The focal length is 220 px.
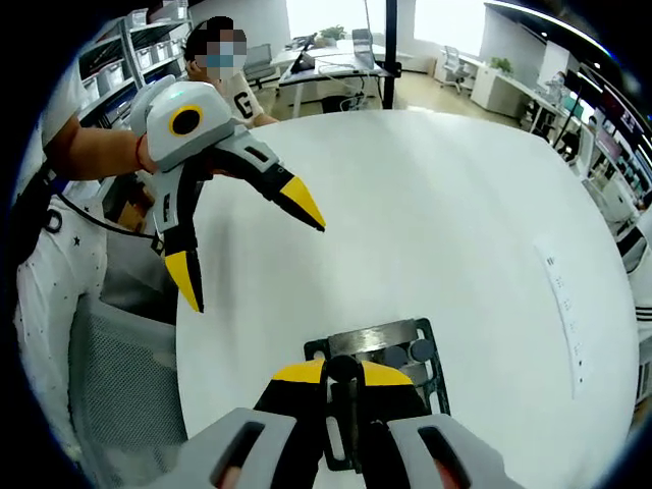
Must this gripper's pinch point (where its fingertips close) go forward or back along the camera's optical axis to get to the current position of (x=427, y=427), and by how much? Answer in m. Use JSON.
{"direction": "back", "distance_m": 0.081}

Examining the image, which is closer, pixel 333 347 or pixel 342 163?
pixel 333 347

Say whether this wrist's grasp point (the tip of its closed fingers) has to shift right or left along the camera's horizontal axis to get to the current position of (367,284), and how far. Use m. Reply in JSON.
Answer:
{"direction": "right", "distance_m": 0.032}

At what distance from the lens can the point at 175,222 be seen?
135mm

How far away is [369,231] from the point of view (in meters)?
0.28

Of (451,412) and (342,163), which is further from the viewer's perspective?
(342,163)

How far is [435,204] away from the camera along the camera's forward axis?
298mm

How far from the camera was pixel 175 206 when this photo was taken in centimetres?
13.6

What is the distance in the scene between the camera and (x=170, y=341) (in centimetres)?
22.1

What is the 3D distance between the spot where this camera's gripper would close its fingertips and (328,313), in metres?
0.11

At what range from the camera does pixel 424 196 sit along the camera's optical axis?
0.31 m

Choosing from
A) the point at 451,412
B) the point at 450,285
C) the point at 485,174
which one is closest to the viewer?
the point at 451,412

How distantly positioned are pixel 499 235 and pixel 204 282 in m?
0.44

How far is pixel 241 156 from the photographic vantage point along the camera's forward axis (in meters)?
0.16

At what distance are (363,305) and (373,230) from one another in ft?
0.33

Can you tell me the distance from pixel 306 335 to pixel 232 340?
0.296ft

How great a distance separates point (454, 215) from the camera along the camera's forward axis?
28.7 centimetres

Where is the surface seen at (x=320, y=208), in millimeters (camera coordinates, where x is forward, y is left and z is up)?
(303, 22, 68)

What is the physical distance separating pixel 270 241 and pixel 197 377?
0.21m

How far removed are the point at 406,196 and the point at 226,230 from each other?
0.917 feet

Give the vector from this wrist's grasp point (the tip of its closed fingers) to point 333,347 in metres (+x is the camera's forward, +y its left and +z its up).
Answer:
(0.046, 0.006, -0.016)

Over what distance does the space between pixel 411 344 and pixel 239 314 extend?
192 mm

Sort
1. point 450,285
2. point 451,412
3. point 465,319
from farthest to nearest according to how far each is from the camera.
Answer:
point 450,285 > point 465,319 > point 451,412

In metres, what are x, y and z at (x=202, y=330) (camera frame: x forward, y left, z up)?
(0.225, 0.170, -0.095)

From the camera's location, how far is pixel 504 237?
26.4 cm

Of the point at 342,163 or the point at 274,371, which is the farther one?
the point at 342,163

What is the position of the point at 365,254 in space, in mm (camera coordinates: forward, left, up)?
(264, -36, 2)
